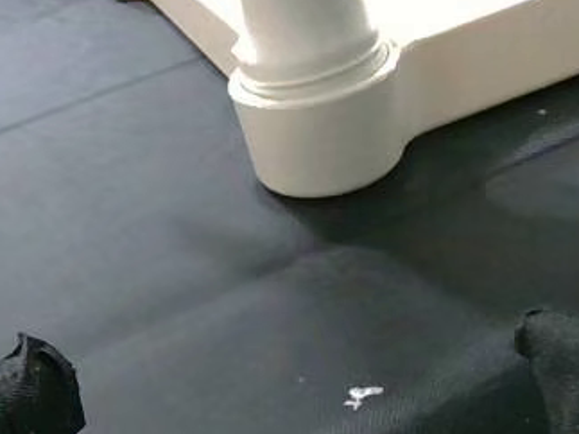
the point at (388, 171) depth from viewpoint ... 9.4in
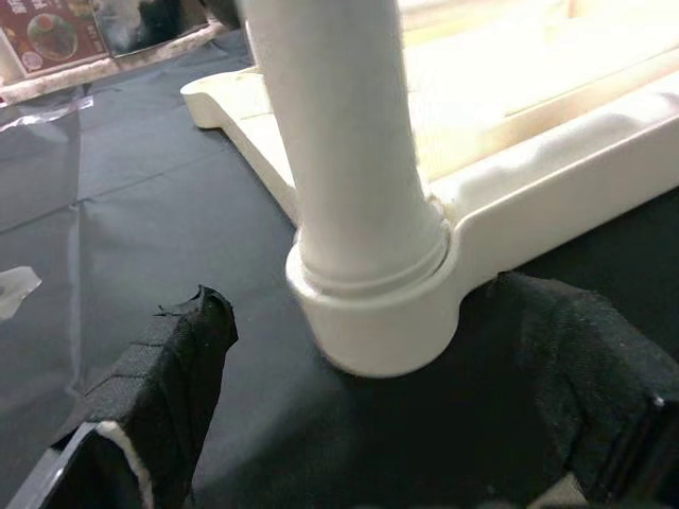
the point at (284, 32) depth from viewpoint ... 3.6in
